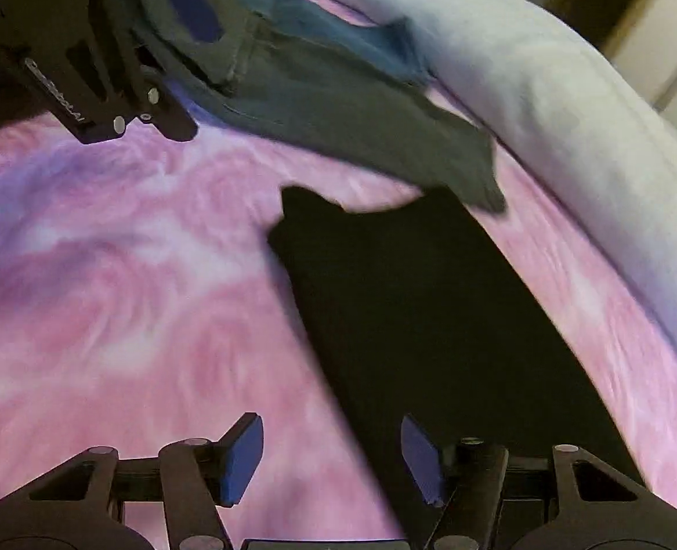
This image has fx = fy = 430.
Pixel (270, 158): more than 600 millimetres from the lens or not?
No.

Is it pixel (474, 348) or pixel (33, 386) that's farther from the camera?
Measured from the camera, the farther of pixel (474, 348) and pixel (33, 386) is pixel (474, 348).

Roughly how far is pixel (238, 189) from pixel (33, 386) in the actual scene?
The segment joining pixel (238, 189) and pixel (33, 386) has a length of 195 millimetres.

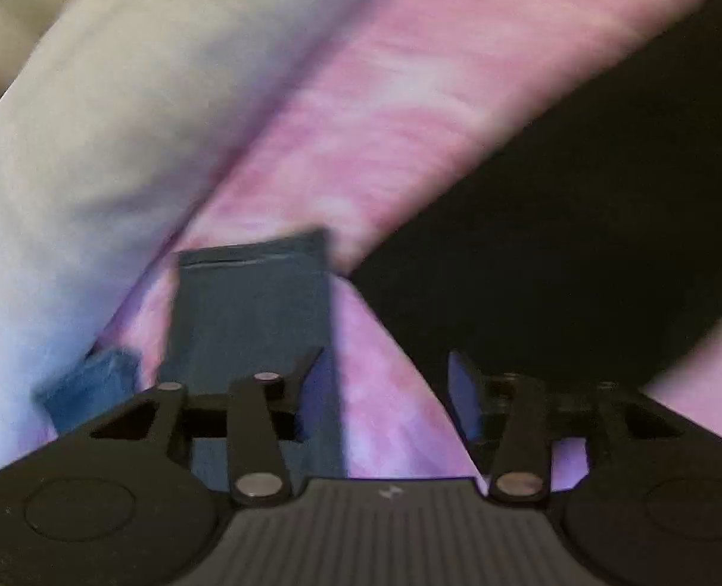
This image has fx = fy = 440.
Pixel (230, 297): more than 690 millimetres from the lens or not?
No.

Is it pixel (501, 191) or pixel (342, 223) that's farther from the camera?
Measured from the camera, the farther of pixel (501, 191) and pixel (342, 223) is pixel (342, 223).

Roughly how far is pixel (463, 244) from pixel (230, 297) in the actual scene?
The segment joining pixel (463, 244) and pixel (230, 297) has a length of 157 millimetres.

